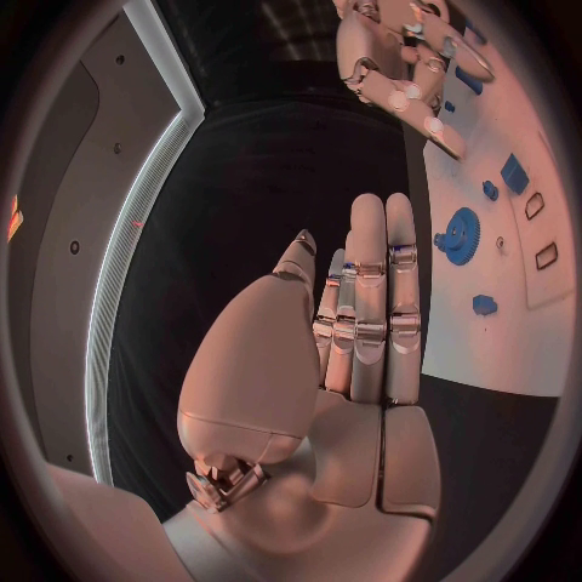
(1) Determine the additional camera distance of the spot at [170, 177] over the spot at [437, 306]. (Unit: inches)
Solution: 26.9 in
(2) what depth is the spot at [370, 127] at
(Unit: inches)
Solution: 24.8 in
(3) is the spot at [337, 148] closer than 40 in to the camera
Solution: yep
